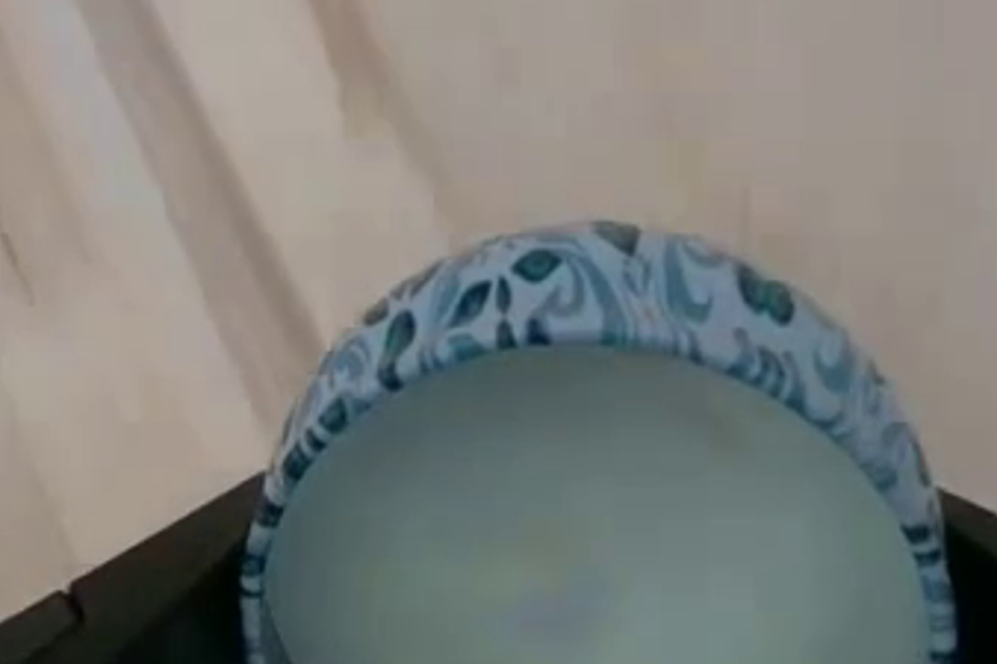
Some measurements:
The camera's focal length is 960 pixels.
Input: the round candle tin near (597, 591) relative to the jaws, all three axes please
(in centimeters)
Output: Right by 0.2 centimeters, then down by 0.0 centimeters, then back by 1.6 centimeters.
